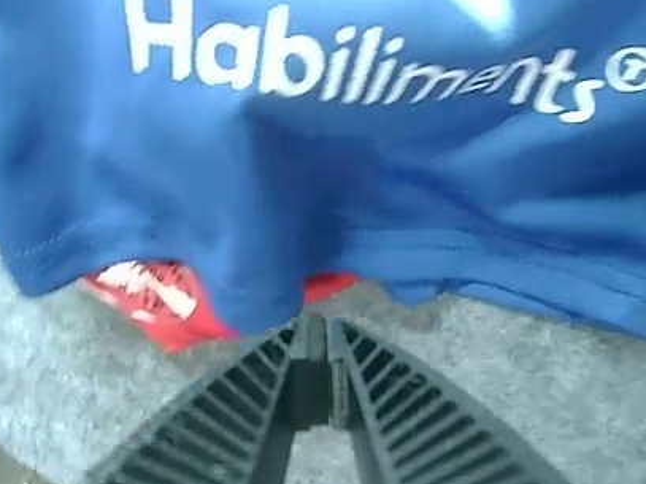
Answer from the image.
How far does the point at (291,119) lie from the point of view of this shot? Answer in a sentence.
The point at (291,119) lies at roughly 0.174 m from the camera.
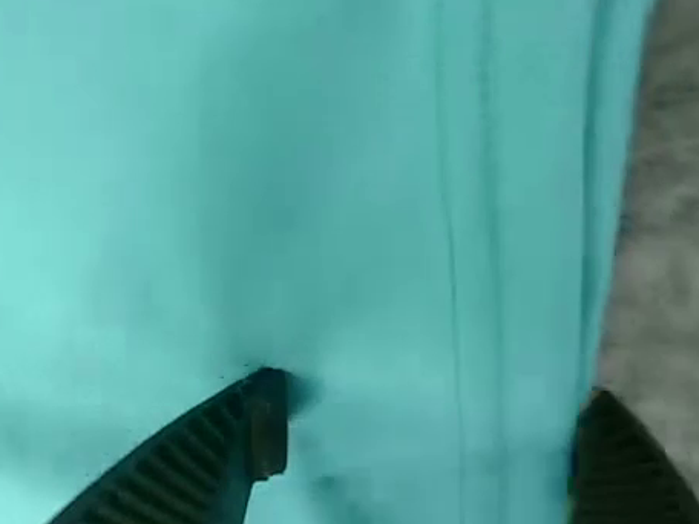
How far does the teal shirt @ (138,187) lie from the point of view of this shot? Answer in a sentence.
The teal shirt @ (138,187) lies at roughly 0.103 m from the camera.
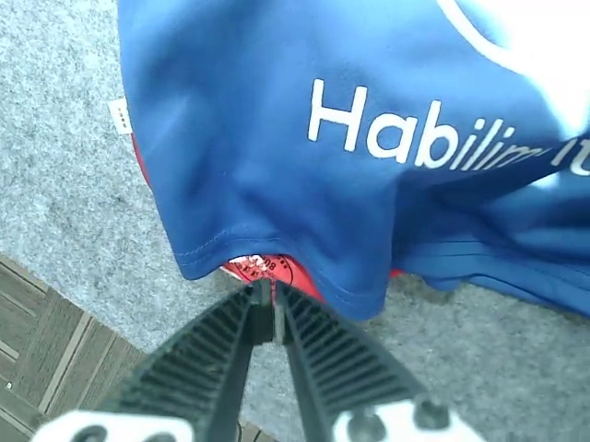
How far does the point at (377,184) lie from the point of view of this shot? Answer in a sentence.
The point at (377,184) lies at roughly 0.130 m from the camera.
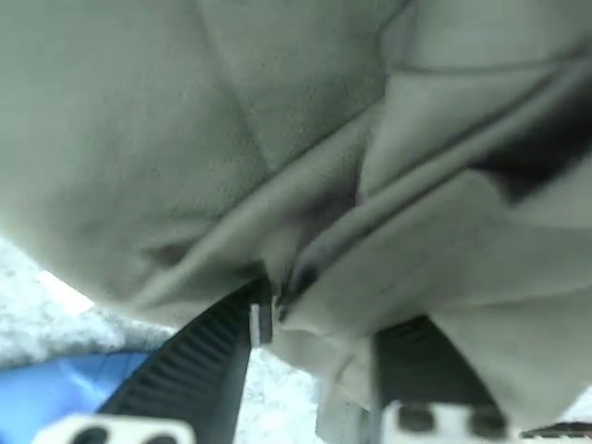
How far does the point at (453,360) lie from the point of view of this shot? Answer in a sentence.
The point at (453,360) lies at roughly 0.091 m from the camera.
